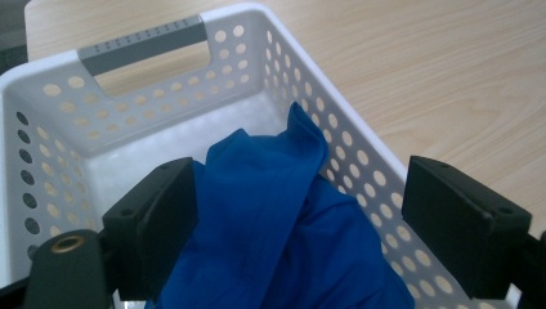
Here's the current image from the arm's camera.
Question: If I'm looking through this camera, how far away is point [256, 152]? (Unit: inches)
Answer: 6.9 in

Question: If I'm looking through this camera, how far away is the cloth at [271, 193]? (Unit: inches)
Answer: 5.3 in

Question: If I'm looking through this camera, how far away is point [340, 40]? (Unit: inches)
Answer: 11.7 in

